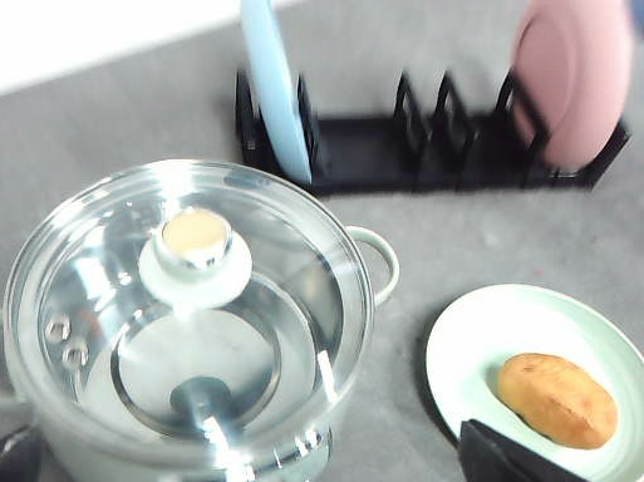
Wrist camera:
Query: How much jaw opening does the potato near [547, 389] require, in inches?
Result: About 2.4 inches
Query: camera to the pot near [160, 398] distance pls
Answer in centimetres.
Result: About 45.0 centimetres
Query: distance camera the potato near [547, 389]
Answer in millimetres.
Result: About 458 millimetres
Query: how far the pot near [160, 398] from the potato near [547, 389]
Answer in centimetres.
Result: About 30.9 centimetres
